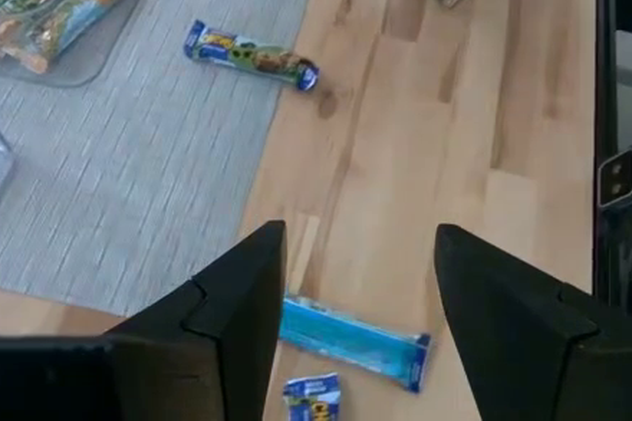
<question>if the hand moves 300 mm straight ahead, does it still fall short of the blue bar near [356, 344]
True or false?</question>
<answer>false</answer>
<question>gripper cam: up or down to line up with the blue bar near [356, 344]?</question>
<answer>down</answer>
